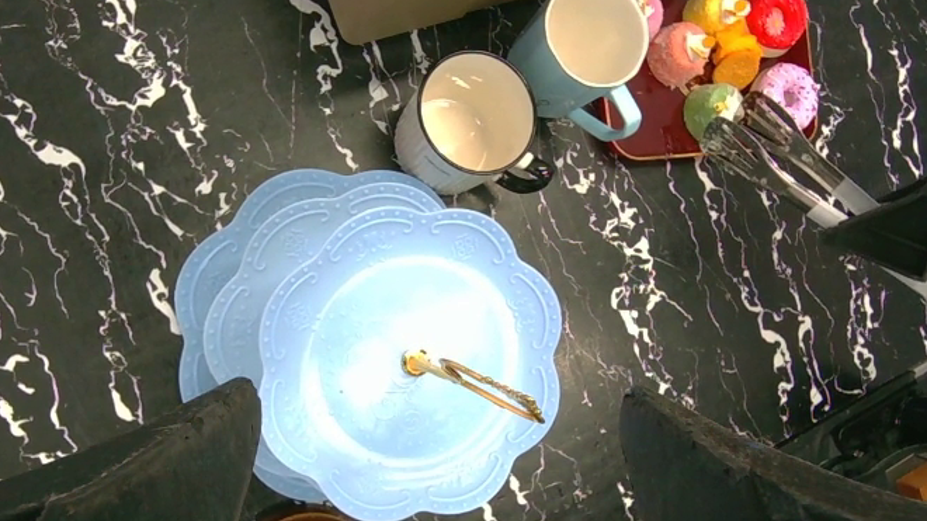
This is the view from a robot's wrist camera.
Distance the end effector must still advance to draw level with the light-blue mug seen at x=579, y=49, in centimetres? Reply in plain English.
The along-axis distance from the fingertips to the light-blue mug seen at x=579, y=49 works out to 34.4 cm.

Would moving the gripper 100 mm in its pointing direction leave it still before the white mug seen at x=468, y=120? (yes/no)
yes

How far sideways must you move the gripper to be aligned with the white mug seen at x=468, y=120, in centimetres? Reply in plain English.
I need to move sideways to line up with the white mug seen at x=468, y=120, and the move is 1.7 cm to the right.

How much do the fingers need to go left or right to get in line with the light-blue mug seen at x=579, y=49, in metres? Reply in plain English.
I need to move sideways to line up with the light-blue mug seen at x=579, y=49, and the move is 0.097 m to the right.

